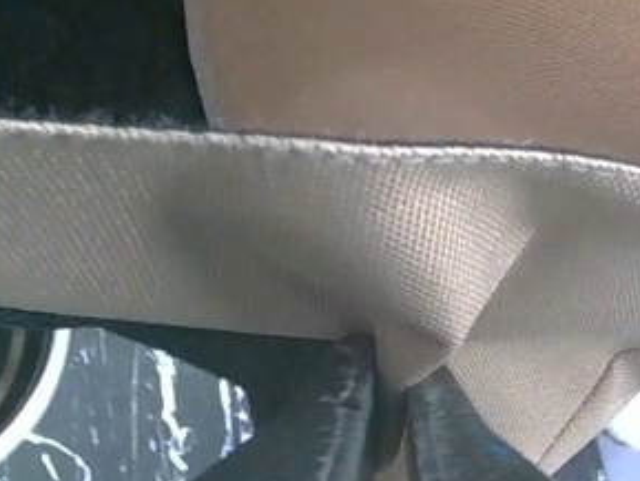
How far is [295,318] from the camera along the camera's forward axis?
0.425ft

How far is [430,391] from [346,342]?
1.7 cm

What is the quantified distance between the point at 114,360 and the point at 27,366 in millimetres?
78

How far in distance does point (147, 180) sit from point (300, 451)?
39mm

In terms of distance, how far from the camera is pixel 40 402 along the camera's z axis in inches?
12.71

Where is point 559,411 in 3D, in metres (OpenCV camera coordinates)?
(0.037, 0.026, 0.144)

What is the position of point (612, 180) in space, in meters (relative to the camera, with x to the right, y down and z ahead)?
(0.038, -0.008, 0.120)

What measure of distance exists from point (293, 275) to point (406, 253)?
0.050ft

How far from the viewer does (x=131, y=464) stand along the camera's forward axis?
0.40 meters

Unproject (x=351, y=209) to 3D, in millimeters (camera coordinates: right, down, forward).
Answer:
(4, -4, 117)

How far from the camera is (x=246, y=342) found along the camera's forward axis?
13.4 centimetres

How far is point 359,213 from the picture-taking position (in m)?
0.12

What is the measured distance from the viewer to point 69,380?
38.7 cm

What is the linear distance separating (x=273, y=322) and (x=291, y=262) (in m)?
0.01

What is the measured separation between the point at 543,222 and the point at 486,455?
39 mm

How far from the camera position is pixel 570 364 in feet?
0.46

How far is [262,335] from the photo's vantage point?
5.23 inches

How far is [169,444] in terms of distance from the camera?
41.8 centimetres
